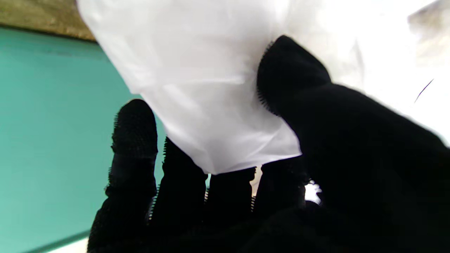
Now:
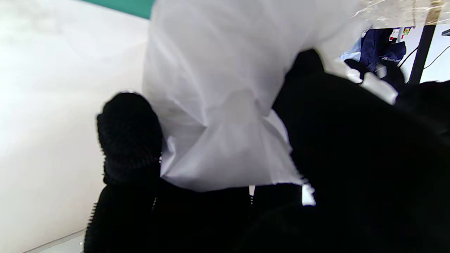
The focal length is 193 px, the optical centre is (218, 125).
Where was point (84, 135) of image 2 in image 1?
out of view
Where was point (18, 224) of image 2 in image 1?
out of view
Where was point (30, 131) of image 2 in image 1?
out of view
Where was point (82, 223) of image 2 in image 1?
out of view
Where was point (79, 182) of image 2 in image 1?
out of view
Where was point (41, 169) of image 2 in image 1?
out of view
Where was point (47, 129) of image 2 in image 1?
out of view
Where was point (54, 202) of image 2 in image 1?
out of view
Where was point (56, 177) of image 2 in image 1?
out of view
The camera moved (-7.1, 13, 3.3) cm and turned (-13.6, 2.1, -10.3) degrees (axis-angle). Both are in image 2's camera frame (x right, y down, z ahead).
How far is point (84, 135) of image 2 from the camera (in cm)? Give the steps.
Same point in image 1: out of view, so can't triangulate
Depth by eye: about 45.5 cm
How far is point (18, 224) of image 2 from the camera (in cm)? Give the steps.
Same point in image 1: out of view, so can't triangulate
Depth by eye: about 40.1 cm
